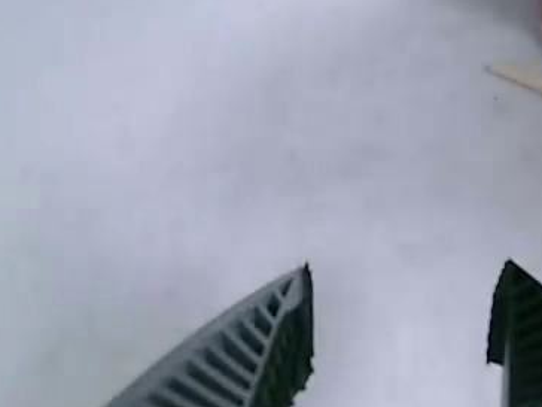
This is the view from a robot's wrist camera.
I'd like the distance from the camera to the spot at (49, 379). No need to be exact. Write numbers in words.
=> twenty-two centimetres
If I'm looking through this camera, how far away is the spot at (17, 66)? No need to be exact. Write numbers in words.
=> twenty-eight centimetres
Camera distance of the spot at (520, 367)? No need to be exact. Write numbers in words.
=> ten centimetres
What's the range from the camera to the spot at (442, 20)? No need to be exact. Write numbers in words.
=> twenty-four centimetres
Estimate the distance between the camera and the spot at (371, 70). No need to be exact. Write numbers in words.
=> twenty-four centimetres
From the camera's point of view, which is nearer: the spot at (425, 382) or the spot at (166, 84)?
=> the spot at (425, 382)
